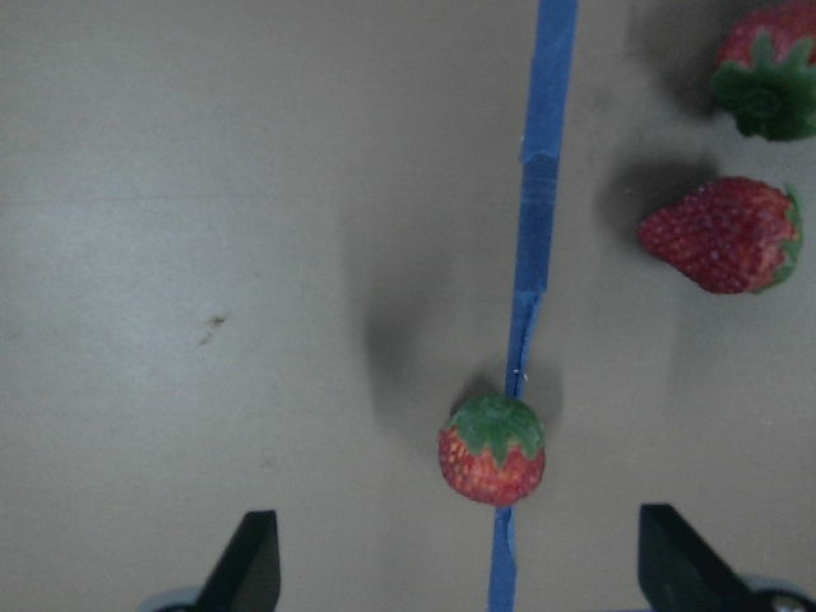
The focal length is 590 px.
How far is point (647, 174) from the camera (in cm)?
16.5
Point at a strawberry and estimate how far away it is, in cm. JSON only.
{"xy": [491, 440], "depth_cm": 16.6}
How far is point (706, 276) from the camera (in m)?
0.15
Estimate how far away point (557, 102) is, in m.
0.16
